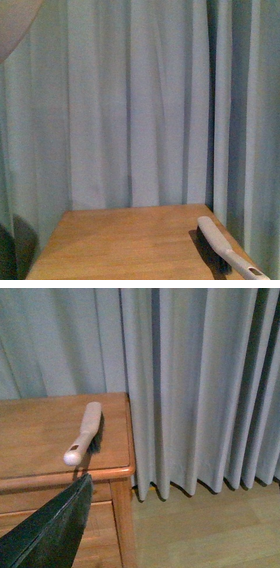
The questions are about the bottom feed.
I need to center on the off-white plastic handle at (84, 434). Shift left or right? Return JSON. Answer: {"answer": "left"}
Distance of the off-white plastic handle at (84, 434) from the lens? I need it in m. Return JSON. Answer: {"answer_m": 0.438}
